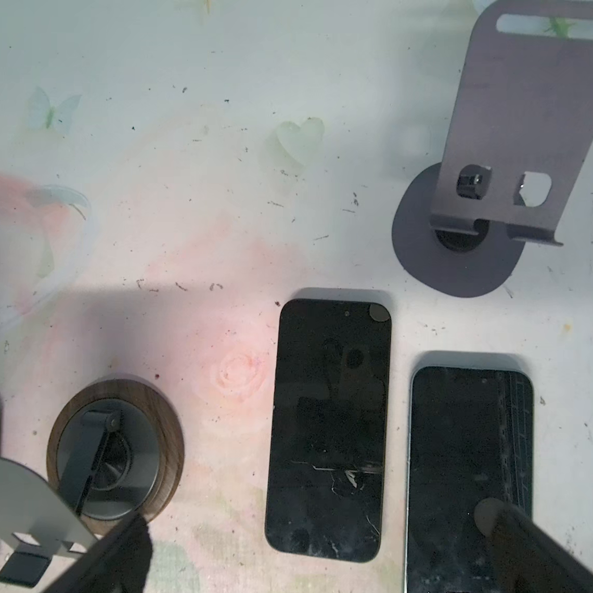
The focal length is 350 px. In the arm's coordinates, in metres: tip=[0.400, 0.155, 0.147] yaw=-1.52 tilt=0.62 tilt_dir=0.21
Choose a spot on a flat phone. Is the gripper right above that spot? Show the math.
Flat phone: at (325, 432)
Going straight down, the gripper lands at: (335, 441)
Gap right in the picture ~ -0.006 m
Gap up in the picture ~ 0.005 m
Picture right, in the arm's axes = (cos(yaw), sin(yaw)) = (cos(-1.52), sin(-1.52)) = (0.051, -0.999)
Picture up, in the arm's axes = (-sin(yaw), cos(yaw)) = (0.999, 0.051)
Move = gap right * picture right + gap up * picture up = -0.006 * (0.051, -0.999) + 0.005 * (0.999, 0.051) = (0.005, 0.006) m
Goal = tip + move = (0.400, 0.155) + (0.005, 0.006) = (0.405, 0.161) m
Length of the move = sqrt(0.005**2 + 0.006**2) = 0.008 m
Lined up (within 0.02 m)? 0.008 < 0.02, so yes
